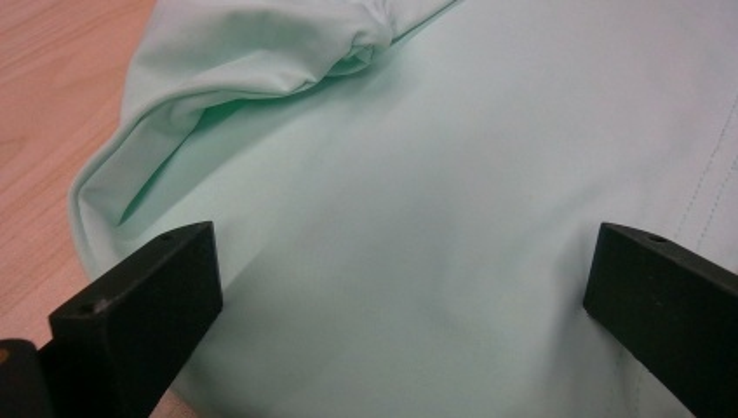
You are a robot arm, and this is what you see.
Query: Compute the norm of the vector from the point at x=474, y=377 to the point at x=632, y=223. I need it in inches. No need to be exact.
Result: 2 inches
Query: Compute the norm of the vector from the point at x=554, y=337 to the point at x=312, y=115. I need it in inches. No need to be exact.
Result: 4 inches
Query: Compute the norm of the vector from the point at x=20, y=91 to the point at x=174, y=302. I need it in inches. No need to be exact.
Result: 5 inches
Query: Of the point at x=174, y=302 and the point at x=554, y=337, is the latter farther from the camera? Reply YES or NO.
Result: YES
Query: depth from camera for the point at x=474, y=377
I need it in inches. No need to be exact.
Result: 3 inches
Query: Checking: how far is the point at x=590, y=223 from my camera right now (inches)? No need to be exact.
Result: 4 inches
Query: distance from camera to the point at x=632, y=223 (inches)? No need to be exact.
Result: 4 inches
